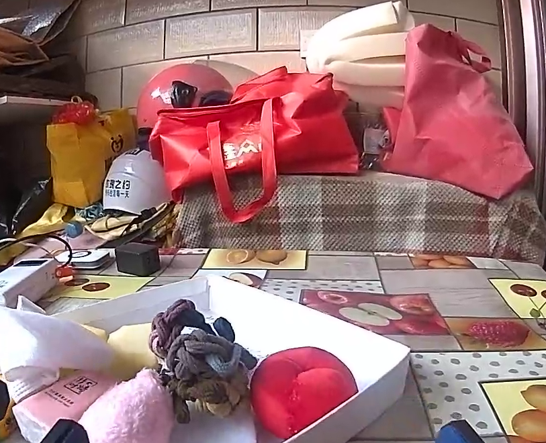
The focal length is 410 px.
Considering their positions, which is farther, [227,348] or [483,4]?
[483,4]

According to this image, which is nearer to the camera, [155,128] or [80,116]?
[155,128]

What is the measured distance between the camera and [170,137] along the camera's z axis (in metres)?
0.823

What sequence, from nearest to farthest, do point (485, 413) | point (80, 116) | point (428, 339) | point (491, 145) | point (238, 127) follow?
point (485, 413), point (428, 339), point (491, 145), point (238, 127), point (80, 116)

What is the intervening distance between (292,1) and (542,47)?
0.662m

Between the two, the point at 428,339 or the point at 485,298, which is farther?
the point at 485,298

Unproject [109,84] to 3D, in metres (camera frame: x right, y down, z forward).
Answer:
(-0.494, -0.444, 1.170)

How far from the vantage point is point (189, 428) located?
213 mm

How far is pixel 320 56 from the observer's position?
84.0cm

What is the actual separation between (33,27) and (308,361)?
1.296 metres

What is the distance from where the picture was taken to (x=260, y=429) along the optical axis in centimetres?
22.6

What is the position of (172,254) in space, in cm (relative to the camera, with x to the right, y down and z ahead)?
(-16.4, 5.1, 66.4)

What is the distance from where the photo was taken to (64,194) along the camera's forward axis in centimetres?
96.9

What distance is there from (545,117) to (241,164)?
645mm

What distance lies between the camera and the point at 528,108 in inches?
30.37

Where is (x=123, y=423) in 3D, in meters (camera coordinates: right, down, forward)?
(-0.075, 0.098, 0.179)

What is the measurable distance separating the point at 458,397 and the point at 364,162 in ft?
2.191

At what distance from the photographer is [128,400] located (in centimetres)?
19.3

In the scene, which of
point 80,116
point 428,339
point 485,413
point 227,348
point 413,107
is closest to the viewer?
point 227,348

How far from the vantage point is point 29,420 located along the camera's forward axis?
201 millimetres

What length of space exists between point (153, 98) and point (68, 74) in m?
0.400

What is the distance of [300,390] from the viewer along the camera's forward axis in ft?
0.718

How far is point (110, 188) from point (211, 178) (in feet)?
0.997
